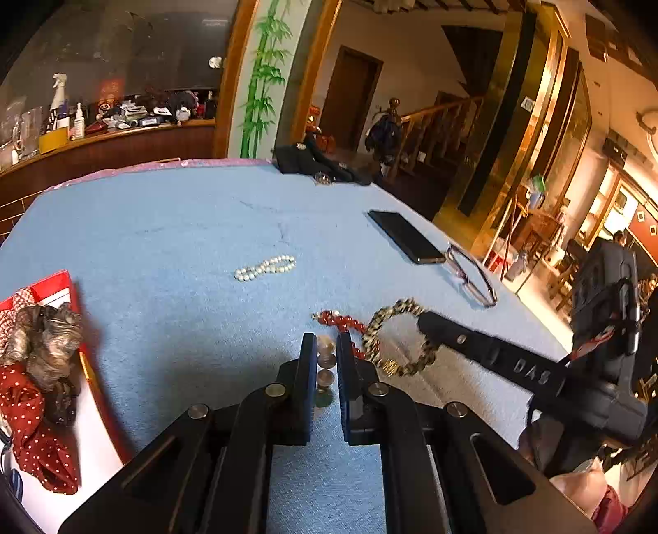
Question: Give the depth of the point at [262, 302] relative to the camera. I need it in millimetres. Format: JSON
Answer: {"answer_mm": 249}

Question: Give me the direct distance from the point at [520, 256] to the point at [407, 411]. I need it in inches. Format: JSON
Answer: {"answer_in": 110.1}

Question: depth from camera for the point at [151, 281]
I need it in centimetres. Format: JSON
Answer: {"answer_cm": 22.4}

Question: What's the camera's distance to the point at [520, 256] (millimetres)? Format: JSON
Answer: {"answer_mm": 2043}

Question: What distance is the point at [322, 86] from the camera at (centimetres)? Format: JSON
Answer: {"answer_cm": 352.5}

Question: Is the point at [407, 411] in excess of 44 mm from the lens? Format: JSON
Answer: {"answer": true}

